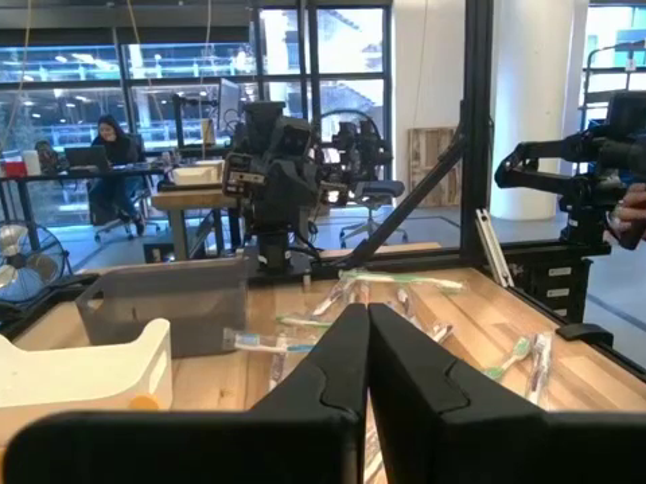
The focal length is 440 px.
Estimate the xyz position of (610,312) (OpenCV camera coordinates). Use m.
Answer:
(1.660, 0.409, 2.457)

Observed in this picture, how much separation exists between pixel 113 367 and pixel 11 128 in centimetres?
453.2

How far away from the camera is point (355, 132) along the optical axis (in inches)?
95.20

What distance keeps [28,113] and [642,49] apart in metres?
5.994

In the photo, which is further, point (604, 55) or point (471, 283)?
point (604, 55)

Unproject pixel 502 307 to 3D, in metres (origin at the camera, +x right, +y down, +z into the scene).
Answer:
(0.257, 0.094, 0.616)

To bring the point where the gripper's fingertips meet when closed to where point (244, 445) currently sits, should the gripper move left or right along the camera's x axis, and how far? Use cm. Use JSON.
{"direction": "left", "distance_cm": 1.9}

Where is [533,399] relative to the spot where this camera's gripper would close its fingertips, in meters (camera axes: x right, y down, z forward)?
(0.182, 0.126, 0.285)

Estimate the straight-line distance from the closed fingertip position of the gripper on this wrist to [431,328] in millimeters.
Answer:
482

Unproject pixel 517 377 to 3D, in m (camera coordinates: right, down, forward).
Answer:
(0.201, 0.140, 0.442)

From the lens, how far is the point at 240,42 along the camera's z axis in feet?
13.239

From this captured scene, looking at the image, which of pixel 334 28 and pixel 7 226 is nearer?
pixel 7 226

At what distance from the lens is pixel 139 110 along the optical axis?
4.036 meters

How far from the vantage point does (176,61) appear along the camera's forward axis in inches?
157.45

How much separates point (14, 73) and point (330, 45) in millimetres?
2884

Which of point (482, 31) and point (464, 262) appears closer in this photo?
point (482, 31)

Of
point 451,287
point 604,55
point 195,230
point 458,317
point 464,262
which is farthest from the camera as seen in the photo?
point 604,55

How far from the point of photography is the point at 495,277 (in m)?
0.716

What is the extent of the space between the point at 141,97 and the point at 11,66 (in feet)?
3.770

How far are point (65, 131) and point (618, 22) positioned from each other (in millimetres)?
5505

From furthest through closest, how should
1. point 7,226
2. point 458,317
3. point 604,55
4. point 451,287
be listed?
point 604,55, point 7,226, point 451,287, point 458,317

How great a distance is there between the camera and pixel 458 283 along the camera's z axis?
71.2 cm

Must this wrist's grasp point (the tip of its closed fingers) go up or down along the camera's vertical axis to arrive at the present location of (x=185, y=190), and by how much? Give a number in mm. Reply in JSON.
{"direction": "up", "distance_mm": 263}

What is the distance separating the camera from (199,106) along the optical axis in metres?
3.619

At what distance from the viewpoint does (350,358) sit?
7.4 cm

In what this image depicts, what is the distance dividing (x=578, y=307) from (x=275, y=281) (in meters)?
0.583

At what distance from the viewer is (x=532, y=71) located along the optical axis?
3.724 meters
